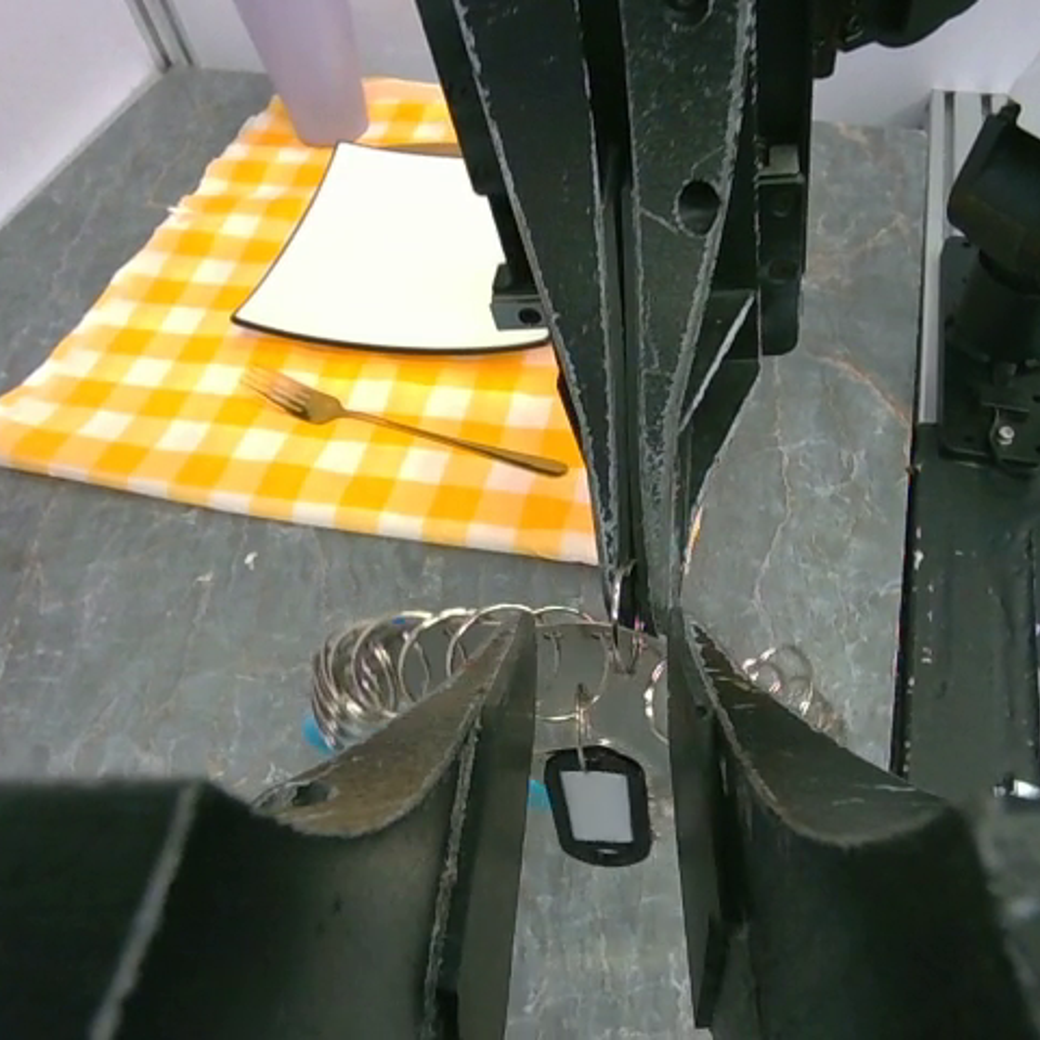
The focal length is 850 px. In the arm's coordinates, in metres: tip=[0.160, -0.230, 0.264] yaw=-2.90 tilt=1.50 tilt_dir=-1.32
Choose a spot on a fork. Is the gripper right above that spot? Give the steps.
Fork: pixel (304, 401)
Where the gripper would land: (648, 919)
Gap right in the picture: about -0.204 m
Gap up in the picture: about 0.296 m
Picture right, in the arm's axes = (cos(yaw), sin(yaw)) = (cos(-2.90), sin(-2.90)) = (-0.971, -0.239)
Picture up, in the arm's axes = (-sin(yaw), cos(yaw)) = (0.239, -0.971)
Move = gap right * picture right + gap up * picture up = -0.204 * (-0.971, -0.239) + 0.296 * (0.239, -0.971) = (0.269, -0.239) m
Goal = tip + move = (0.160, -0.230) + (0.269, -0.239) = (0.429, -0.469) m
Length of the move = sqrt(0.269^2 + (-0.239)^2) = 0.360 m
Lined up (within 0.02 m)? 0.360 >= 0.02, so no
